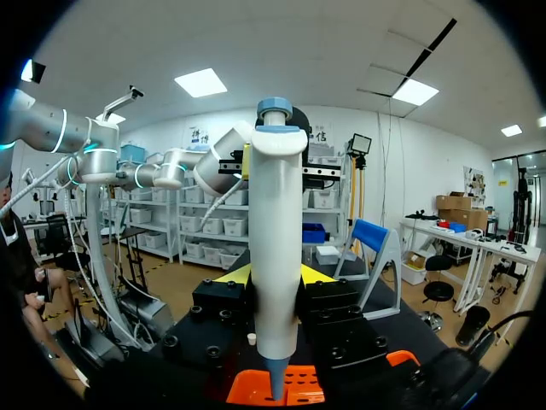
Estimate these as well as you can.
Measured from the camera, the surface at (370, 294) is 53 centimeters away.
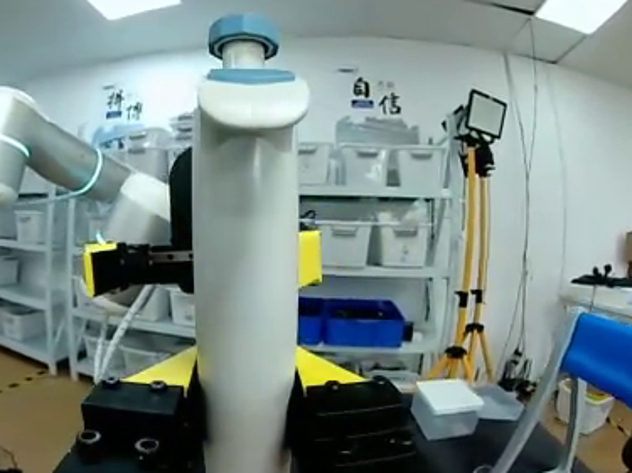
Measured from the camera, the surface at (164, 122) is 246 centimeters away.
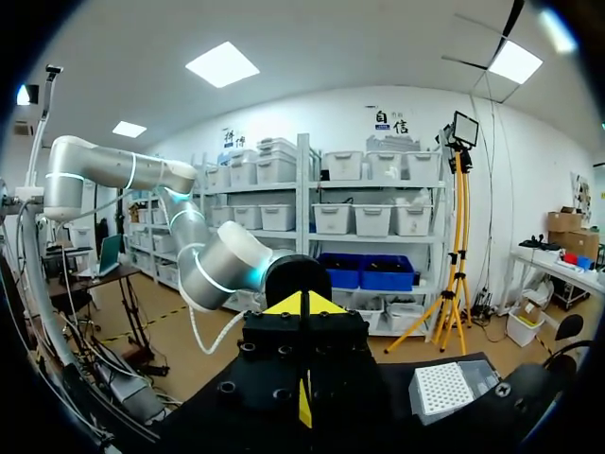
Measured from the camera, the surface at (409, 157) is 134 centimeters away.
